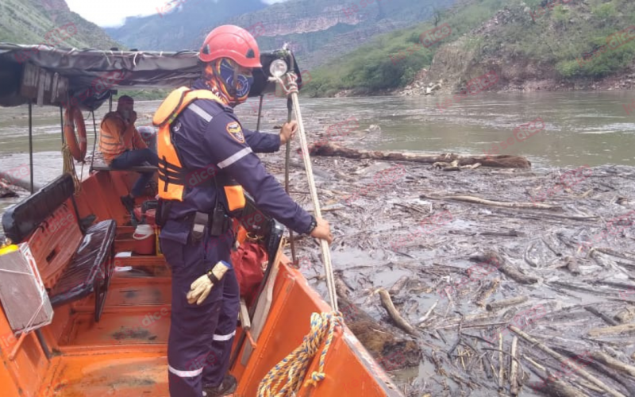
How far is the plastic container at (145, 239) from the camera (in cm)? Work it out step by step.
Opposite edges: (143, 223), (143, 255)
Real span: about 30.2 cm
Span in the image = 255 - 223 = 32 px
Focal length: about 460 px
Distance = focal length * real span / span in the image = 460 * 30.2 / 32 = 434.1 cm
